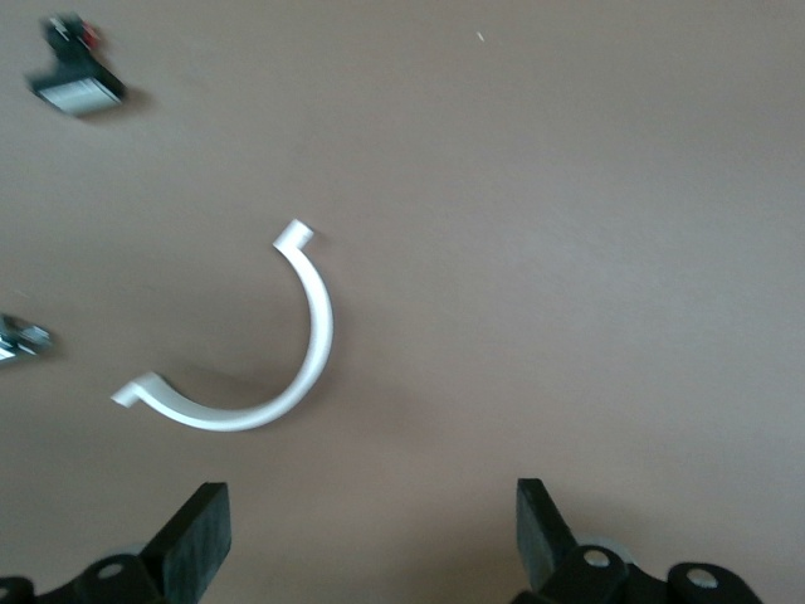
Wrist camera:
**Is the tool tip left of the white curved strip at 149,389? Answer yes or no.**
No

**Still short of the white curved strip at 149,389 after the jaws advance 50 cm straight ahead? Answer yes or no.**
No

